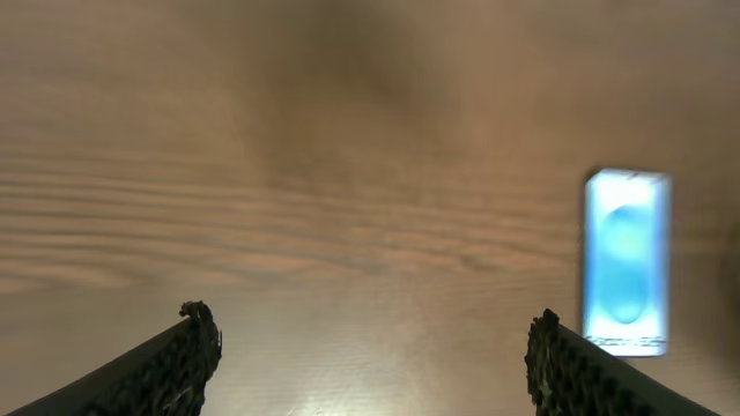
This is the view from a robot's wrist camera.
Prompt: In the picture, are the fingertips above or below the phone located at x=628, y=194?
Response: Below

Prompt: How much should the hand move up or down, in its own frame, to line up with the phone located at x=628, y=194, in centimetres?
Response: Down by 6.9 centimetres

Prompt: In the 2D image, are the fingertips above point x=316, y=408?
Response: Yes

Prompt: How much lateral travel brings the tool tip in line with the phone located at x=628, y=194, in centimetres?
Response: Right by 23.9 centimetres

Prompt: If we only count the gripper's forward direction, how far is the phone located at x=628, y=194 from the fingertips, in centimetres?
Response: 24.9 centimetres

